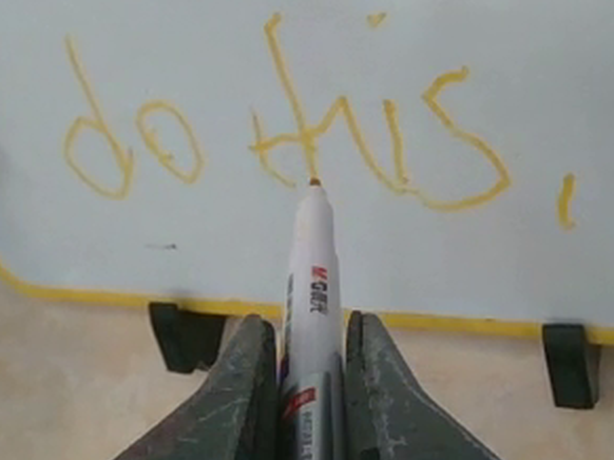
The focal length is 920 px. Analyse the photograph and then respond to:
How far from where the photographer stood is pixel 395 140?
0.283 metres

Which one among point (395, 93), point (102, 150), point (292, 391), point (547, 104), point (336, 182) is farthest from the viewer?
point (102, 150)

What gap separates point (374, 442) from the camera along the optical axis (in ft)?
0.308

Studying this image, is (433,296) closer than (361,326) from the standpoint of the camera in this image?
No

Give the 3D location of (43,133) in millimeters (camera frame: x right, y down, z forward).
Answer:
(-101, -37, 355)

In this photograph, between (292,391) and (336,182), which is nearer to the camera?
(292,391)

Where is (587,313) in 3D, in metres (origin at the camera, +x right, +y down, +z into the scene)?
(0.088, 0.026, 0.283)

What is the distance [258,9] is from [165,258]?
118mm

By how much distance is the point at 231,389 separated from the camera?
11.0 cm

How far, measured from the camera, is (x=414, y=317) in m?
0.317

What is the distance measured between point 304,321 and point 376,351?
0.024 m

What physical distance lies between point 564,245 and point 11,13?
0.210 metres

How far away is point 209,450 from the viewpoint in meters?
0.091

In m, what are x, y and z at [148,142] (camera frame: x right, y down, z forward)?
(-0.057, -0.032, 0.332)

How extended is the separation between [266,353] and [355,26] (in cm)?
16.5

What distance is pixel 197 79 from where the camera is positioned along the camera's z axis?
307 mm

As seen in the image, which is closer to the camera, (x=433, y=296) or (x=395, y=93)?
(x=395, y=93)

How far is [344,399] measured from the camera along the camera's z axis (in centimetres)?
12.4

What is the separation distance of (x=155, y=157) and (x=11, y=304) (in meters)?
0.154

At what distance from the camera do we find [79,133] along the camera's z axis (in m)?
0.346

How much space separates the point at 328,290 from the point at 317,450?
0.167ft

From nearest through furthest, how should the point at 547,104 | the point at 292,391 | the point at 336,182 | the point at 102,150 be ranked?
the point at 292,391 → the point at 547,104 → the point at 336,182 → the point at 102,150

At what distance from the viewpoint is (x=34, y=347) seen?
427 mm
